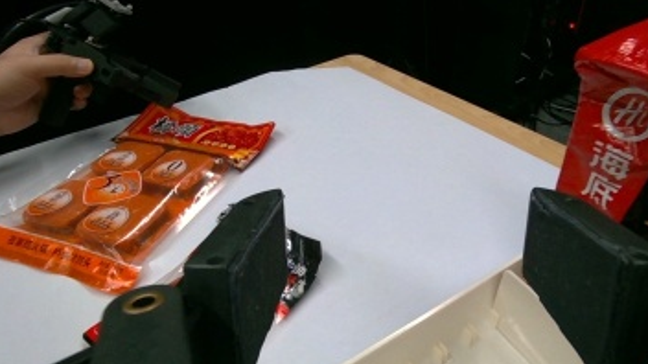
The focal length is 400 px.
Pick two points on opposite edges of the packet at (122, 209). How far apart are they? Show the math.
Physical size ≈ 25.6 cm
Edges: (41, 268), (243, 123)
Size in the image = sqrt((243 - 41)^2 + (268 - 123)^2) = 249 px
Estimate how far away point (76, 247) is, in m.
0.339
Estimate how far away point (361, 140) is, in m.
0.488
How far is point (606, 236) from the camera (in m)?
0.074
